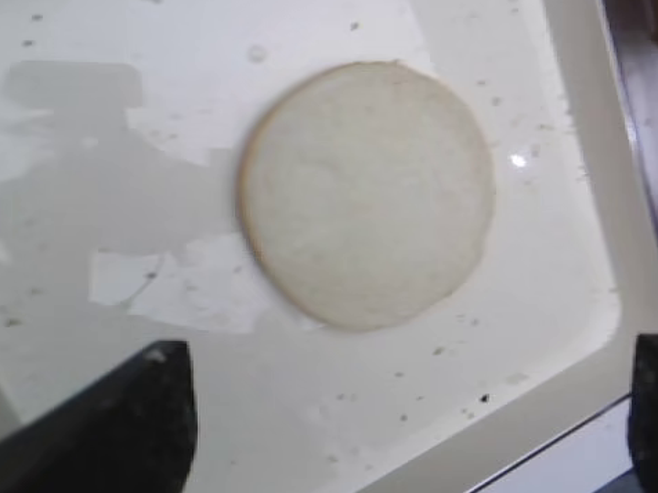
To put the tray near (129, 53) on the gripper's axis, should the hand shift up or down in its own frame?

up

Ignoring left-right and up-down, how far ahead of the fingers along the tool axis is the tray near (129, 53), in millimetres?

115

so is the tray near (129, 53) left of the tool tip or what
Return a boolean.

True

